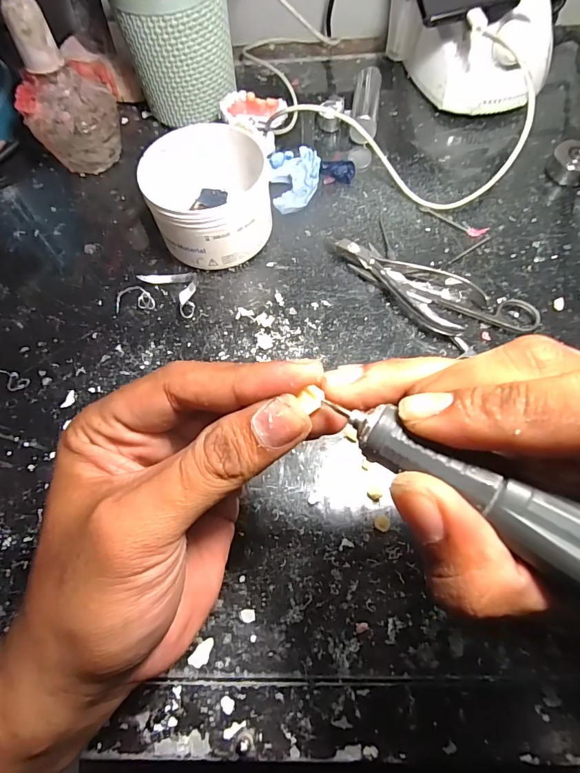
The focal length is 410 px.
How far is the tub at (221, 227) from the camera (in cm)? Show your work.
Edges: (205, 123), (206, 271)
Actual size ≈ 11.5 cm
Size in the image = √((206 − 205)² + (271 − 123)²) = 148 px
Distance = focal length × actual size / size in the image = 410 × 11.5 / 148 = 31.9 cm
